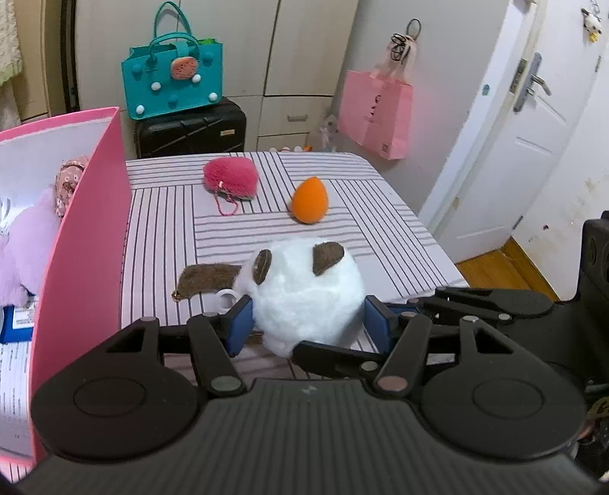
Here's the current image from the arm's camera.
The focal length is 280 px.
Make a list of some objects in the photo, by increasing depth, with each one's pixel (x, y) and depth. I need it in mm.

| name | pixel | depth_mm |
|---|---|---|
| orange makeup sponge | [310, 203] | 291 |
| pink fluffy pouch | [234, 177] | 293 |
| teal handbag | [177, 71] | 617 |
| white cabinet | [244, 28] | 776 |
| black suitcase | [220, 127] | 793 |
| pink paper bag | [375, 110] | 890 |
| white cabinet | [311, 37] | 915 |
| white cabinet | [251, 106] | 1026 |
| white cabinet | [279, 115] | 1125 |
| white cabinet | [264, 143] | 1190 |

